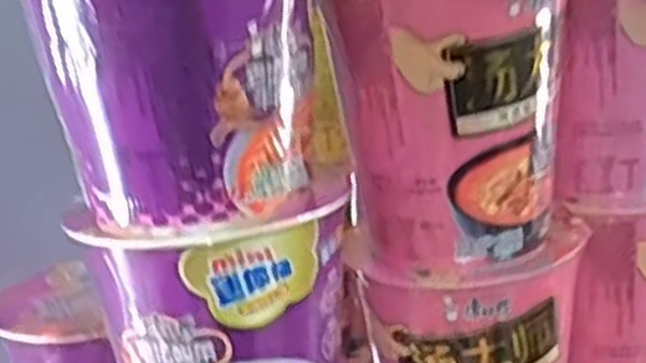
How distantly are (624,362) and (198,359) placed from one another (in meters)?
0.24

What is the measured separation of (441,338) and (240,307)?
0.304 ft

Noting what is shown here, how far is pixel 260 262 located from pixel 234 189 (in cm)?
2.8

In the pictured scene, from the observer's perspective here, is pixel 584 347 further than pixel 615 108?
Yes

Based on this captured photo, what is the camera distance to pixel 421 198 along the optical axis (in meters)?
0.36

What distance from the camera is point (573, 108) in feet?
1.38

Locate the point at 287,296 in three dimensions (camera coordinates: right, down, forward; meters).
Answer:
(-0.013, 0.041, 0.337)

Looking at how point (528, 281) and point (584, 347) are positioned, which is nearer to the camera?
point (528, 281)

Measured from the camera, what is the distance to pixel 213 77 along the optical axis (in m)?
0.30

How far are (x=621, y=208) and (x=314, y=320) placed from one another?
0.554 ft

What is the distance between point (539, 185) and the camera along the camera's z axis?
0.38 meters

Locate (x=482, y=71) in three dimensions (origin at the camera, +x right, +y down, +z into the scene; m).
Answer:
(0.059, -0.041, 0.342)

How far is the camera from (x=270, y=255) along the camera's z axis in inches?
12.91

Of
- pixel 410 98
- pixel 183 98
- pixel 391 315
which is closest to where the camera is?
pixel 183 98

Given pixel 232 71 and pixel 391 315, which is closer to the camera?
pixel 232 71

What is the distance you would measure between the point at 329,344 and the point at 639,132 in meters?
0.17

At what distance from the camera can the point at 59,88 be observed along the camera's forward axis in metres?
0.33

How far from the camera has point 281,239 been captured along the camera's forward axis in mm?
329

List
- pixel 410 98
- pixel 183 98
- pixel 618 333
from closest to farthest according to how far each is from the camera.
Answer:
1. pixel 183 98
2. pixel 410 98
3. pixel 618 333

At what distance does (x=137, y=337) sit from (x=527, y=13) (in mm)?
185

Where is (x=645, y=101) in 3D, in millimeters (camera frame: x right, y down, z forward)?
(146, -37, 413)

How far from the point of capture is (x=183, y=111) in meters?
0.31

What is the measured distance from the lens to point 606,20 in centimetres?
40.0
